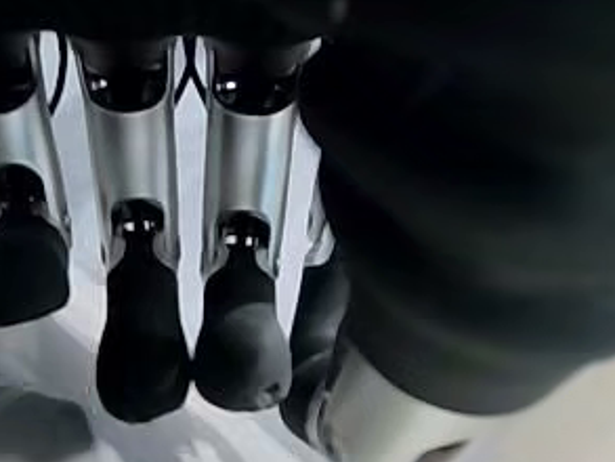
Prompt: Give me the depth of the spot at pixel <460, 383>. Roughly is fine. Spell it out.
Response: Nine centimetres

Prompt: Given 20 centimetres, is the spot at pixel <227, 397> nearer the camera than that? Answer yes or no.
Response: Yes

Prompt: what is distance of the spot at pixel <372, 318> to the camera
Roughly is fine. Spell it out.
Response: Nine centimetres

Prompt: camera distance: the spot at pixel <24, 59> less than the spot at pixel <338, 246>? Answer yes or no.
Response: No

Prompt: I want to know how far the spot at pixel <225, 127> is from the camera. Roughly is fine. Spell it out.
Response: Thirteen centimetres

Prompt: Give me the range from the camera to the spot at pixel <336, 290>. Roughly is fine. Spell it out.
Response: Thirteen centimetres

